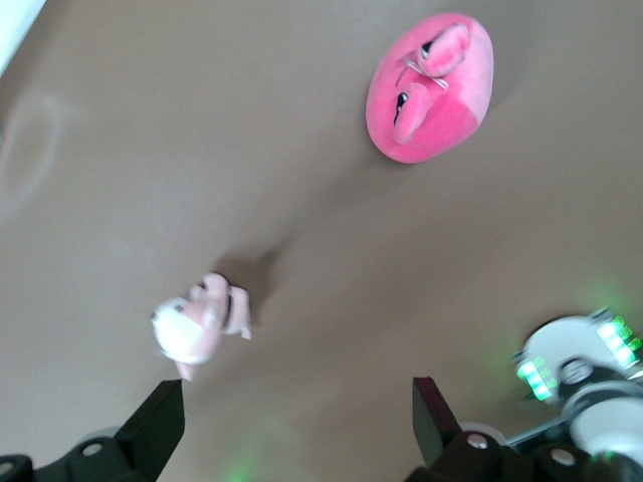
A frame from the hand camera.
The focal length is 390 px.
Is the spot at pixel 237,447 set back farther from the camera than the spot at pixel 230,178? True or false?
True
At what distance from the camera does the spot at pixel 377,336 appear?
783 millimeters
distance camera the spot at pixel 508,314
724 millimeters
